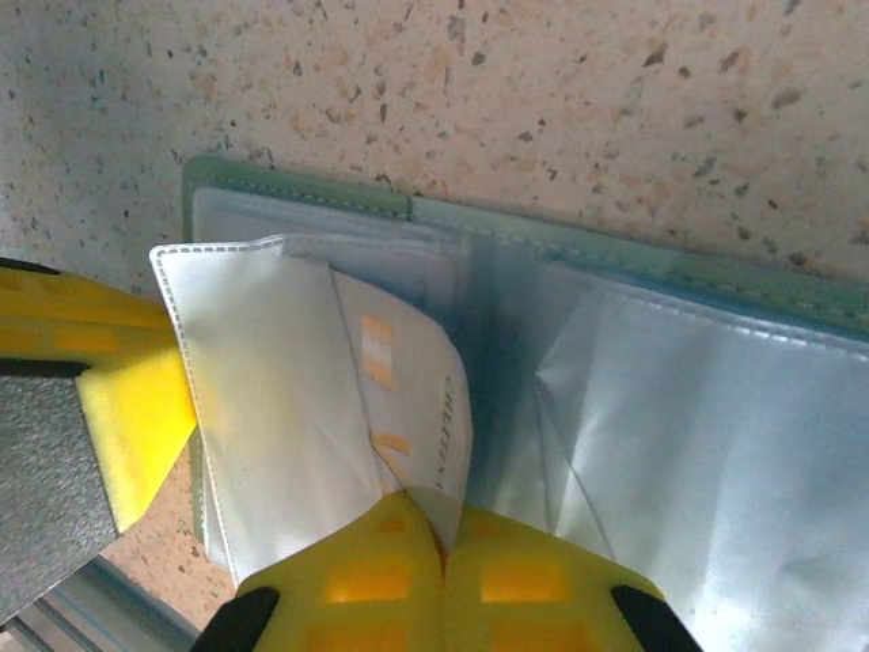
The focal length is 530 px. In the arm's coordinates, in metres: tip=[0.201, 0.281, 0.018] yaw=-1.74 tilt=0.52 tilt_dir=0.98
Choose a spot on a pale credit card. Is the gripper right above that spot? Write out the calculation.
Pale credit card: at (405, 387)
Where the gripper would land: (474, 493)
Error right in the picture ~ -0.005 m
Error up in the picture ~ 0.027 m
Picture right, in the arm's axes = (cos(yaw), sin(yaw)) = (cos(-1.74), sin(-1.74)) = (-0.168, -0.986)
Picture up, in the arm's axes = (-sin(yaw), cos(yaw)) = (0.986, -0.168)
Move = error right * picture right + error up * picture up = -0.005 * (-0.168, -0.986) + 0.027 * (0.986, -0.168) = (0.027, 0.000) m
Target = tip + move = (0.201, 0.281) + (0.027, 0.000) = (0.228, 0.281) m
Distance to move = sqrt(0.027**2 + 0.000**2) = 0.027 m
Lined up (within 0.02 m)? 0.027 >= 0.02, so no
